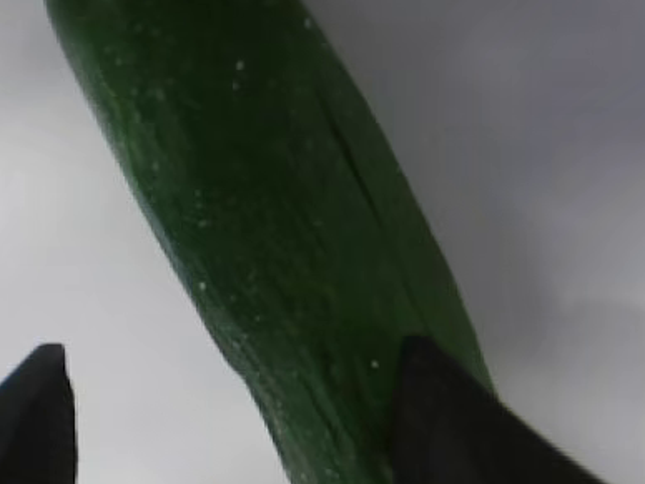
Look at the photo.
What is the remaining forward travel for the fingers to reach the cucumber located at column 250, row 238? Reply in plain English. The fingertips would come level with the cucumber located at column 250, row 238 after a forward move of 0.6 centimeters.
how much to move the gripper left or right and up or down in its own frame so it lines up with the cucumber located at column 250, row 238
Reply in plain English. To line the gripper up with the cucumber located at column 250, row 238 in its own frame, it should move 0.3 centimeters right and 2.4 centimeters up.
